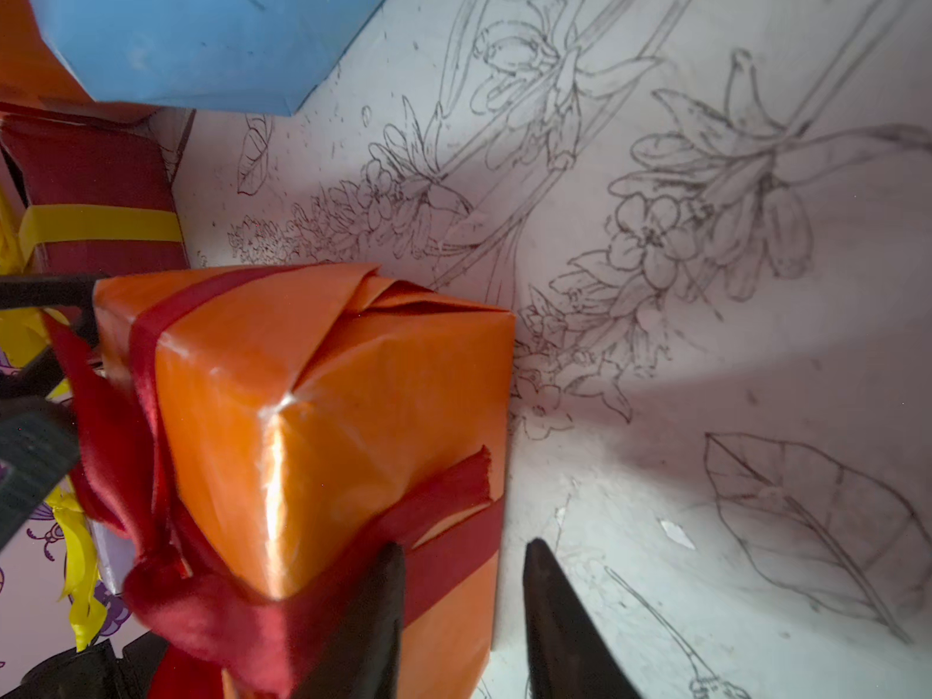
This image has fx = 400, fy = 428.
- TCP to the red ribbon bow at pixel [445, 483] along tool axis: 1.5 cm
- vertical aim offset for the red ribbon bow at pixel [445, 483], gripper frame: Up by 1.0 cm
- TCP lateral offset to the red ribbon bow at pixel [445, 483]: Left by 0.5 cm
